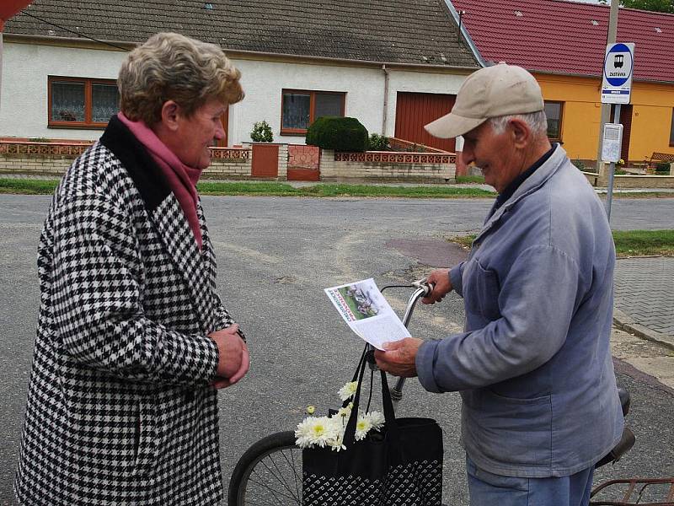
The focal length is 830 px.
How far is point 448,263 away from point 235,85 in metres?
8.76

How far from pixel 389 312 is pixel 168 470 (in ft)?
2.99

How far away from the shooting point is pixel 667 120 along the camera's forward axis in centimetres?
3309

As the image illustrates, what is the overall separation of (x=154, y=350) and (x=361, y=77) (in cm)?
2561

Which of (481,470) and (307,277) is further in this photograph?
(307,277)

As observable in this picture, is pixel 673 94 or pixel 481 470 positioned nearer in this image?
pixel 481 470

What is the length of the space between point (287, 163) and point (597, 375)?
20.4m

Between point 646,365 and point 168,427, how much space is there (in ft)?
17.6

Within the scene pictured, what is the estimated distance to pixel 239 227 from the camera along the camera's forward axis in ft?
43.2

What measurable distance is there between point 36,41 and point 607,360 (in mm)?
23774

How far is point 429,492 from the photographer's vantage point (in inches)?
110

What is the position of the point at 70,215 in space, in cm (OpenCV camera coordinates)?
(-68, -10, 211)

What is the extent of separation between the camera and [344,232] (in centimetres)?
1309

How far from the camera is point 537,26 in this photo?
108 feet

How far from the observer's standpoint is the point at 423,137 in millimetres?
28641

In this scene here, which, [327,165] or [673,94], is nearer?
[327,165]

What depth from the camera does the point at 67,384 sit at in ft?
7.39

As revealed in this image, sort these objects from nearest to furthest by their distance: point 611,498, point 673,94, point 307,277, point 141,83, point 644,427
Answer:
point 141,83, point 611,498, point 644,427, point 307,277, point 673,94

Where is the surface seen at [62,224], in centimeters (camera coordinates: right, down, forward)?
(-70, -7, 212)

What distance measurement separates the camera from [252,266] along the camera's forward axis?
32.9 ft

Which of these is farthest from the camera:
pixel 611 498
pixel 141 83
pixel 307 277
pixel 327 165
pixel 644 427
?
pixel 327 165

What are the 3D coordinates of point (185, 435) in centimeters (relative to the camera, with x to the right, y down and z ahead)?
(-44, 54, 243)

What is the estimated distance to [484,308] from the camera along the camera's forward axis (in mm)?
2441
